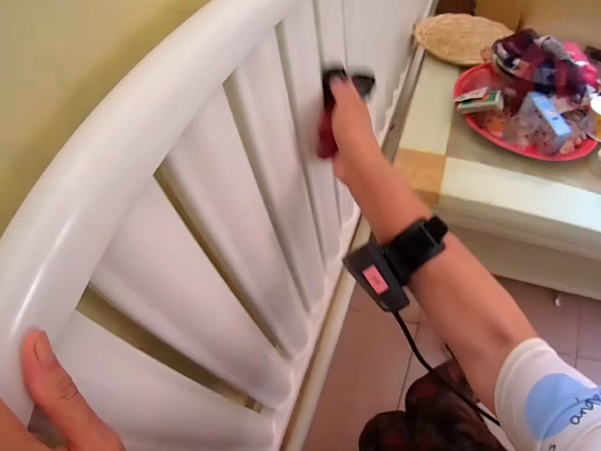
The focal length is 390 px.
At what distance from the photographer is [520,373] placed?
0.25m

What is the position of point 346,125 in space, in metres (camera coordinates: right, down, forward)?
(0.044, -0.099, 0.374)

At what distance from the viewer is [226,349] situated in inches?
13.58

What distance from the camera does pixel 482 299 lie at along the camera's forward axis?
29.9cm

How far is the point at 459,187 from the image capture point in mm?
652

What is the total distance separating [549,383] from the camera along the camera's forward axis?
221 millimetres

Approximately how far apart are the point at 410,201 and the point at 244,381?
257mm

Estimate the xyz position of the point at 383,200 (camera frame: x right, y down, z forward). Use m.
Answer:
(0.075, -0.023, 0.349)

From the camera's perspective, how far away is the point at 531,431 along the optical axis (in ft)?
0.69

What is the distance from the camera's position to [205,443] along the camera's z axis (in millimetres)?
331

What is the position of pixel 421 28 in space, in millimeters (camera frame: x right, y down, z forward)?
(330, -579, 982)

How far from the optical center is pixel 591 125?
0.64 m

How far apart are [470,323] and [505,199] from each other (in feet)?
1.32

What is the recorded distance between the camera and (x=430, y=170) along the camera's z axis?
69.7cm
